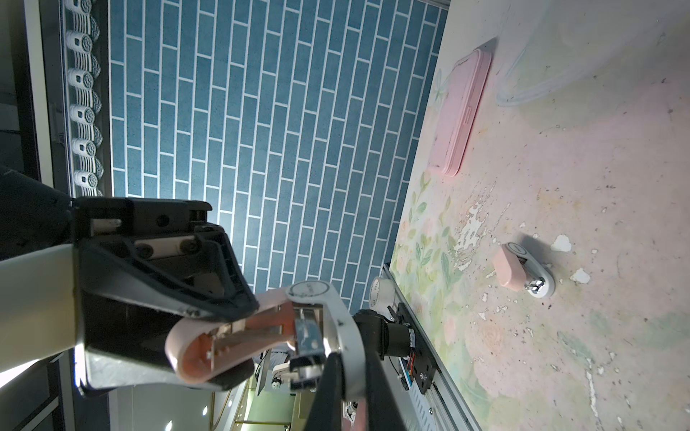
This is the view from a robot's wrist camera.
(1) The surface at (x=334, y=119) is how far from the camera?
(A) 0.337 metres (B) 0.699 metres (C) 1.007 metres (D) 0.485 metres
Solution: B
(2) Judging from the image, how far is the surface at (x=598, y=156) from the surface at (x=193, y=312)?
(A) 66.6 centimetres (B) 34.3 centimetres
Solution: B
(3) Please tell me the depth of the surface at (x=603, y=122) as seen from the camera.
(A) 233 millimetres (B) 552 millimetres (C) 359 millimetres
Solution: A
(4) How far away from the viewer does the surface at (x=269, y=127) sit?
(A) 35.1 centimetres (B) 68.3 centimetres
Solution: B
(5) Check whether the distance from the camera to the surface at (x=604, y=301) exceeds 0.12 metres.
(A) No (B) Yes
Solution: B
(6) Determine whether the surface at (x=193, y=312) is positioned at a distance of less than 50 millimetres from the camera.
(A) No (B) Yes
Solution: A
